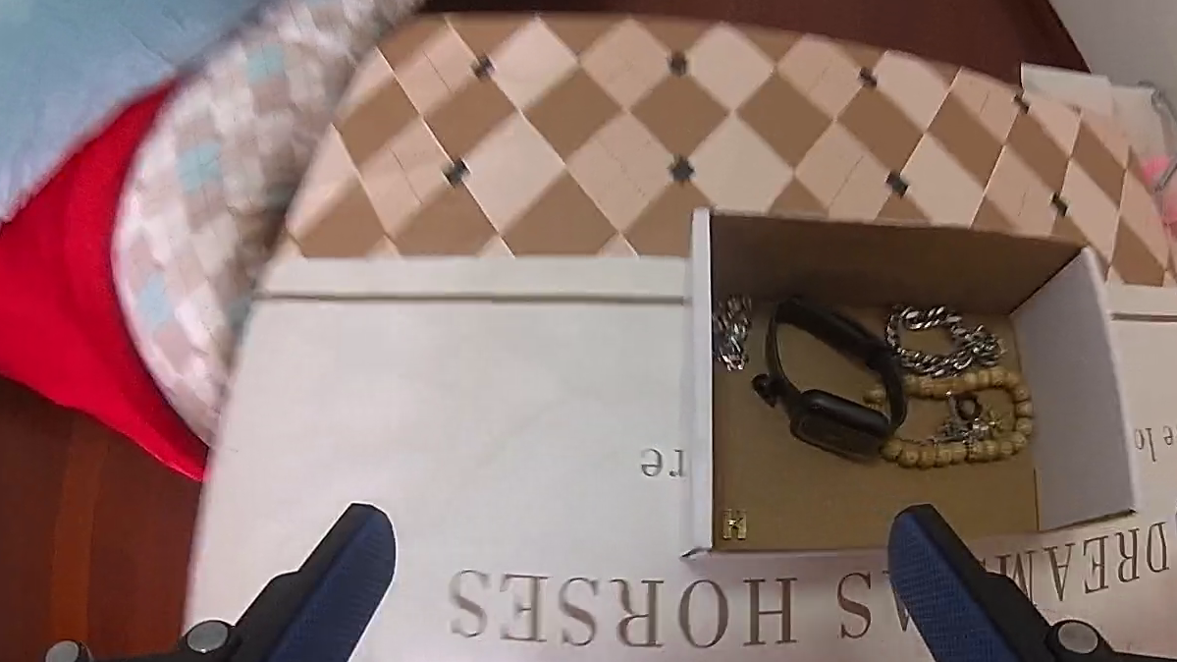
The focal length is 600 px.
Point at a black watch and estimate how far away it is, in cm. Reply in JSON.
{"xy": [827, 421], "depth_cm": 22.4}
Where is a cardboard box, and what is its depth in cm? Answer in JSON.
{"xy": [767, 492], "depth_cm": 24.2}
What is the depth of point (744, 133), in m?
0.317
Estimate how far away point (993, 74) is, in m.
0.979
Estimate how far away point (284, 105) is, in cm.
33.4
